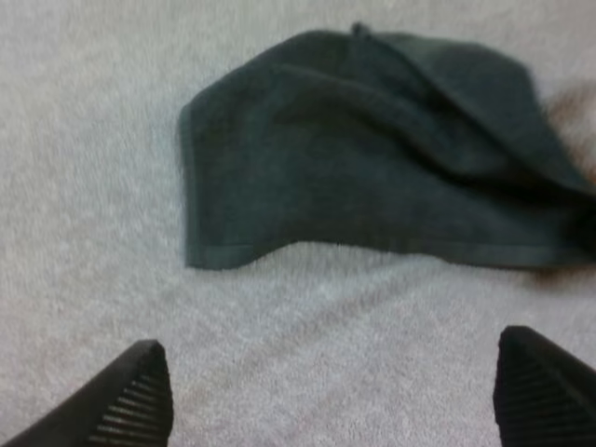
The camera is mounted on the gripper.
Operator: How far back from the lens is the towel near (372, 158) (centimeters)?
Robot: about 40.3 centimeters
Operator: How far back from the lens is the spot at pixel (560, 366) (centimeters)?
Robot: about 8.3 centimeters
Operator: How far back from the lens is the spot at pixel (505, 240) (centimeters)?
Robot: about 39.9 centimeters
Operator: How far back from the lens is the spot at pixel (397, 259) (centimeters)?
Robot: about 38.3 centimeters
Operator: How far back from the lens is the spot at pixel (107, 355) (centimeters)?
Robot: about 32.2 centimeters
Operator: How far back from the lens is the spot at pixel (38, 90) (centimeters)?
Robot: about 38.8 centimeters
